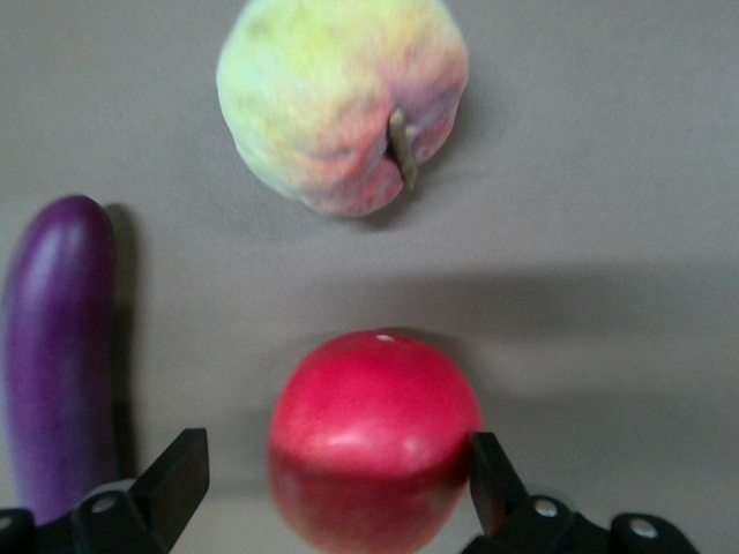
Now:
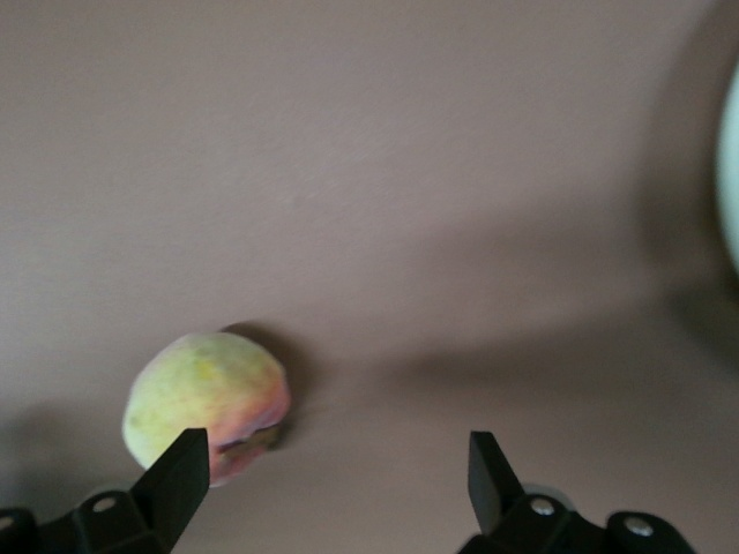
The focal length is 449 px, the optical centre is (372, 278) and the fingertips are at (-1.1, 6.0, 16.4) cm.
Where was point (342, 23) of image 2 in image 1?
out of view
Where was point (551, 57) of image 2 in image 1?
out of view
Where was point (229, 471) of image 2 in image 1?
[362, 189]
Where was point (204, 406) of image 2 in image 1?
[398, 12]
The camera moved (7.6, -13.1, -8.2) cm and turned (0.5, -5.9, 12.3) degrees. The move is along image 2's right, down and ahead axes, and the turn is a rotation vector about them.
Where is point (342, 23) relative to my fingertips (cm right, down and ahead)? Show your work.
In image 1: out of view, so can't triangulate
Estimated depth ≈ 22.2 cm
Right of the camera ≈ -1.5 cm
Down from the camera ≈ -12.8 cm
From the fingertips = (right, down, depth) − fingertips = (-1.5, -12.8, 22.2) − (-1.1, 6.0, 16.4) = (-0.4, -18.8, 5.8) cm
If I closed now, would that point be between the fingertips? no
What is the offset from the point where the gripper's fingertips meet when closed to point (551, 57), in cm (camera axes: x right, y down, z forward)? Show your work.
In image 1: out of view, so can't triangulate
Estimated depth ≈ 20.7 cm
Right of the camera ≈ 8.4 cm
Down from the camera ≈ -10.4 cm
From the fingertips = (right, down, depth) − fingertips = (8.4, -10.4, 20.7) − (-1.1, 6.0, 16.4) = (9.5, -16.4, 4.3) cm
If I closed now, would that point be between the fingertips? no
